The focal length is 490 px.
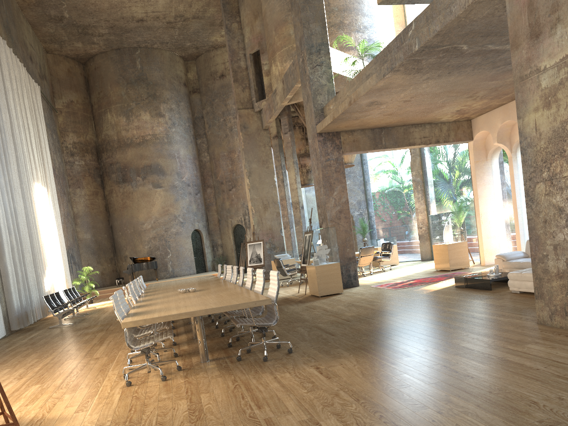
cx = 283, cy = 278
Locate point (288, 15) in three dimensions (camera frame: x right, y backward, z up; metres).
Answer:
(0.15, -15.08, 8.14)

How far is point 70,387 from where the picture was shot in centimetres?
577

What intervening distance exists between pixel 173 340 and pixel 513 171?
30.9 feet

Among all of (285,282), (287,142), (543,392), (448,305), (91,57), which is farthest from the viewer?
(91,57)

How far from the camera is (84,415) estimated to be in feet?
15.0

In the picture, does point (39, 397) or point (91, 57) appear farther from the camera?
point (91, 57)

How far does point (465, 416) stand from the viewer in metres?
3.36

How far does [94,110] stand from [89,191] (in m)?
4.17

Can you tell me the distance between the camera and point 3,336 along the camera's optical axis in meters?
11.6

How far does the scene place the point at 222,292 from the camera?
699 centimetres

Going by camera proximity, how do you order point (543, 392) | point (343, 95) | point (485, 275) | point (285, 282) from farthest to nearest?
point (285, 282), point (343, 95), point (485, 275), point (543, 392)

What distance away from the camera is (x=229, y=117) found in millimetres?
24965

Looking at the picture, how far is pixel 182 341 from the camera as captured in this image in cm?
778

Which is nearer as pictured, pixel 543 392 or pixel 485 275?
pixel 543 392

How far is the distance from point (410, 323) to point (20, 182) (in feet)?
41.9

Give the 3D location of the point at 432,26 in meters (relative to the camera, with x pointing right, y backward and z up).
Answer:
(2.01, -6.61, 3.42)

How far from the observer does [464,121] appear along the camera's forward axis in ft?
41.7

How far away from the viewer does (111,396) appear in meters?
5.13

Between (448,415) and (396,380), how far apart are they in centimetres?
95

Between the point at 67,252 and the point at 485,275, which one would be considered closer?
the point at 485,275

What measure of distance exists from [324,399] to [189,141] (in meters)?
23.2

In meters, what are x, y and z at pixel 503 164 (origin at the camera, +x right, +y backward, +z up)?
(16.39, -36.32, 8.53)

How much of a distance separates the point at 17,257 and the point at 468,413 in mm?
12794
